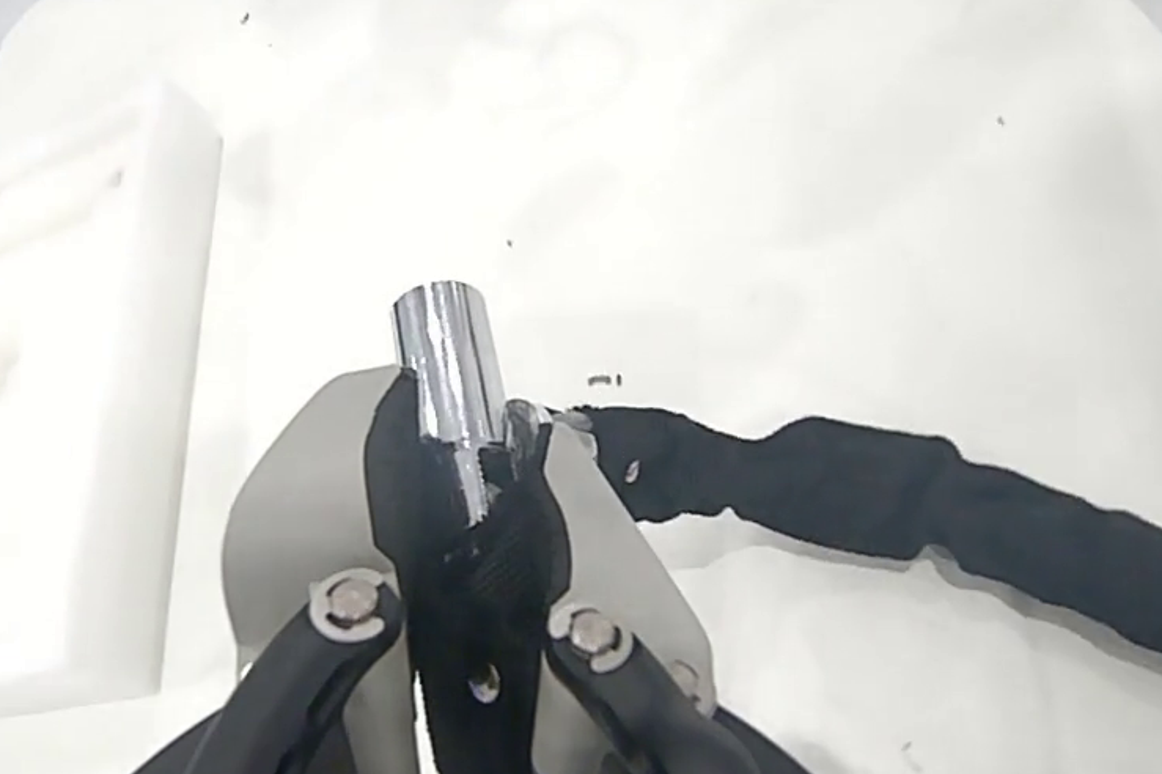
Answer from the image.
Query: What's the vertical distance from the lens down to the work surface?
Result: around 227mm
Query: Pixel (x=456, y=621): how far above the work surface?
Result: around 127mm
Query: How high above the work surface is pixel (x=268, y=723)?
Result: around 162mm
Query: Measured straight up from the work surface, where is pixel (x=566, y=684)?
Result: around 142mm
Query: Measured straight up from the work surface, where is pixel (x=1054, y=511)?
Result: around 15mm
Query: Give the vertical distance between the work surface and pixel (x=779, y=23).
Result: around 0mm
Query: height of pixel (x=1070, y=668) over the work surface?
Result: around 0mm
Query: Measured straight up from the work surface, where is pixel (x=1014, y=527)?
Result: around 16mm
